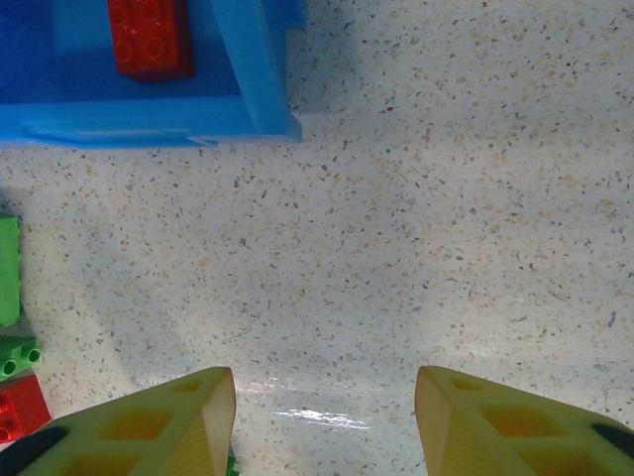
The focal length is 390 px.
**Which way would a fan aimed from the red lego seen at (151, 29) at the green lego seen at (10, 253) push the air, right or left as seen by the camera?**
left

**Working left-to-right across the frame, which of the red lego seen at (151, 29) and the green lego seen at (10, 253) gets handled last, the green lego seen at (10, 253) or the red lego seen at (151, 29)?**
the red lego

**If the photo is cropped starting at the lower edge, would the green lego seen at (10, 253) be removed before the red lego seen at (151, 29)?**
yes

